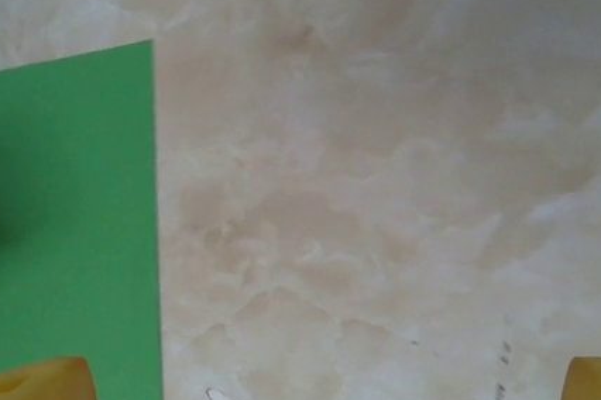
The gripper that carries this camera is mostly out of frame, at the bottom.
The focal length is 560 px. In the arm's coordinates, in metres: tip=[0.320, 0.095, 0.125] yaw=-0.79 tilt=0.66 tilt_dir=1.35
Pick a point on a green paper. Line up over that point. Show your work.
Green paper: at (20, 185)
Going straight down, the gripper lands at: (451, 300)
Error right in the picture ≈ -0.214 m
Error up in the picture ≈ 0.049 m
Picture right, in the arm's axes = (cos(yaw), sin(yaw)) = (cos(-0.79), sin(-0.79)) = (0.704, -0.710)
Picture up, in the arm's axes = (-sin(yaw), cos(yaw)) = (0.710, 0.704)
Move = error right · picture right + error up · picture up = -0.214 · (0.704, -0.710) + 0.049 · (0.710, 0.704) = (-0.116, 0.186) m
Target = tip + move = (0.320, 0.095) + (-0.116, 0.186) = (0.204, 0.281) m
Length of the move = √((-0.116)² + 0.186²) = 0.219 m
Lined up before moving (within 0.02 m)? 0.219 ≥ 0.02, so no
